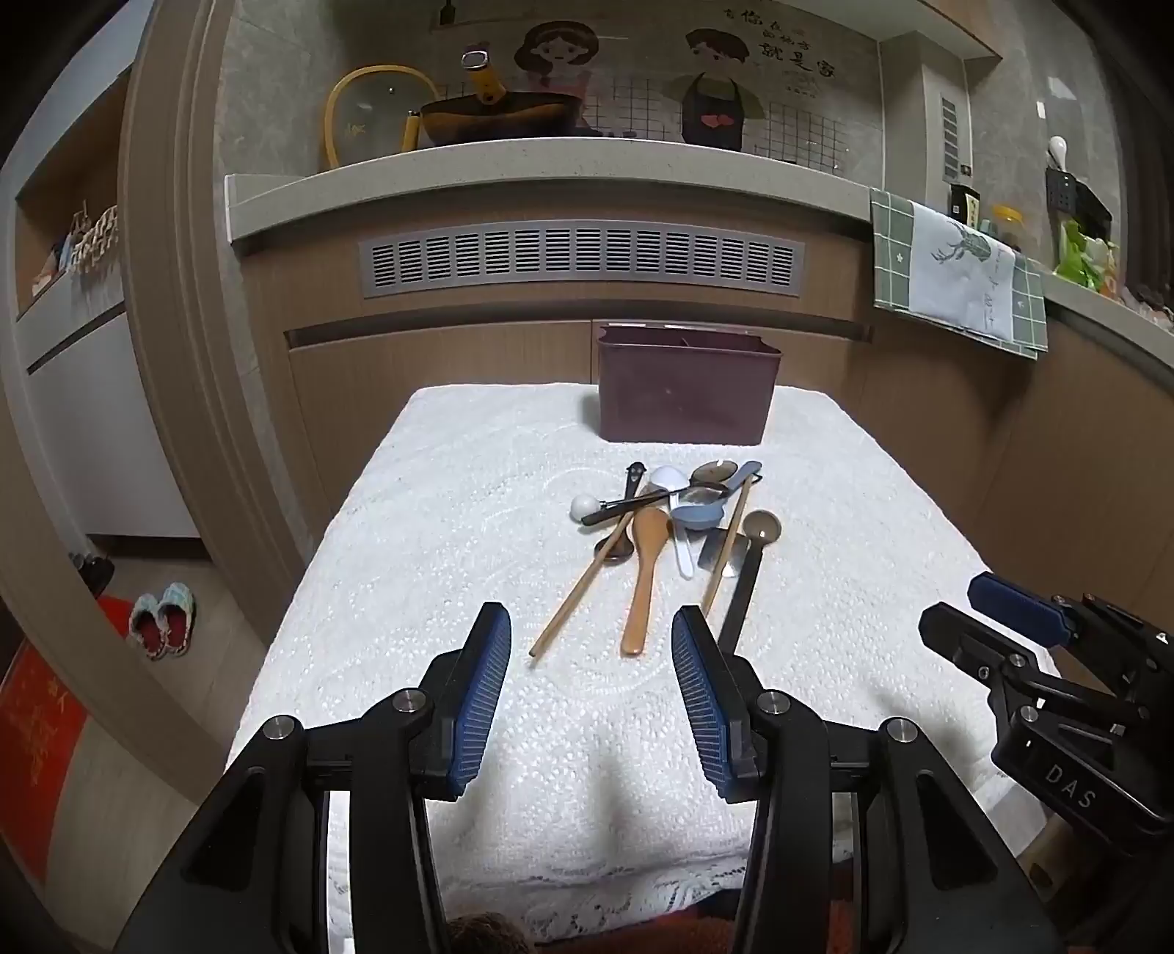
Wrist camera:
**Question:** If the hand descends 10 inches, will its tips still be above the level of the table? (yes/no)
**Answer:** No

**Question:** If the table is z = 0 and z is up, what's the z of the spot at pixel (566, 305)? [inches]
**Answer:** 4.2 inches

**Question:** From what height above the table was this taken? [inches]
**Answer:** 8.5 inches

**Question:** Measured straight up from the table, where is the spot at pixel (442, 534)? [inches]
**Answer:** 0.0 inches

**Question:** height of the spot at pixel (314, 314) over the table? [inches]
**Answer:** 5.1 inches

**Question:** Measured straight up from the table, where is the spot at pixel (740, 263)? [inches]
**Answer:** 6.9 inches

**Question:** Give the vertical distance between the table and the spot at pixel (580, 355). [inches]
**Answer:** 1.5 inches

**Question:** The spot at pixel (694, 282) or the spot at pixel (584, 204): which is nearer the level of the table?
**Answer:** The spot at pixel (694, 282)

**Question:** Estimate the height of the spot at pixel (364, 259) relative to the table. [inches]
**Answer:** 7.6 inches

